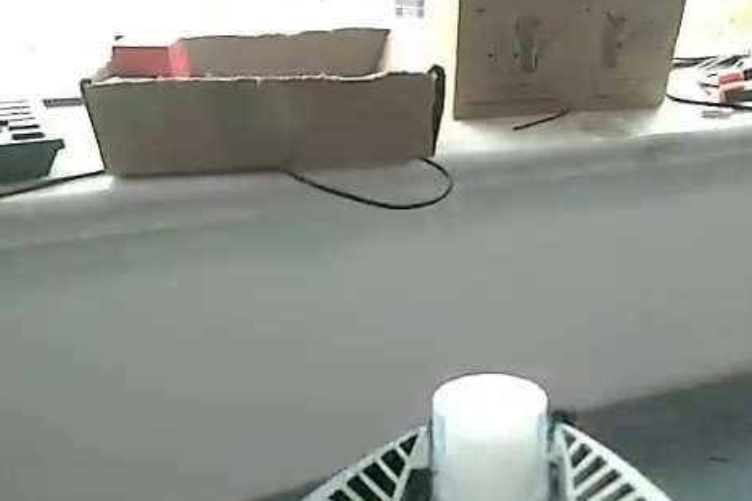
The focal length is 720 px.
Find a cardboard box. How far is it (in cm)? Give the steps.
Location: (308, 100)
Edges: (90, 111), (443, 93)
Size in pixels = √((443 − 90)² + (111 − 93)²) = 353 px
True size ≈ 18.4 cm
Depth = focal length × true size ÷ size in pixels = 720 × 18.4 ÷ 353 = 37.5 cm
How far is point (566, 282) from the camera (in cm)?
58.0
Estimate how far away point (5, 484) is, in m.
0.467
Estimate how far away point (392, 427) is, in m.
0.582
